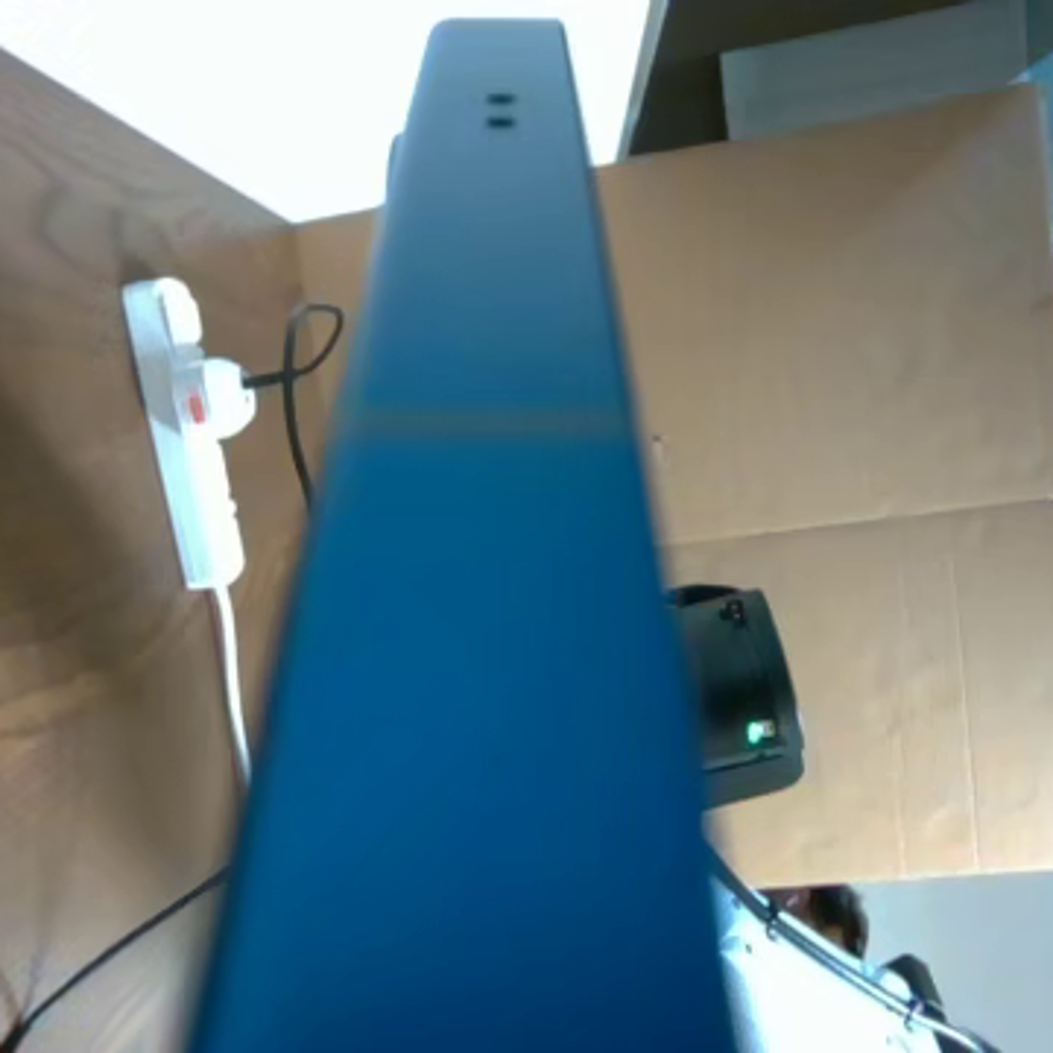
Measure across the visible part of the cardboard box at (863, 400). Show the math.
True size ~ 78.9 cm
Endpoints: (816, 132), (946, 873)
Apparent size = sqrt((946 - 816)**2 + (873 - 132)**2) = 752 px
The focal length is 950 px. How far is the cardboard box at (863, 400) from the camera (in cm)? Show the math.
Depth = focal length * true size / apparent size = 950 * 78.9 / 752 = 99.7 cm
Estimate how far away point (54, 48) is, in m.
0.520
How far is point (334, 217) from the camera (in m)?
1.041
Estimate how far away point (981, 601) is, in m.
0.979
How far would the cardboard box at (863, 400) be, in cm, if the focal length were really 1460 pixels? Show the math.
Depth = focal length * true size / apparent size = 1460 * 78.9 / 752 = 153.2 cm
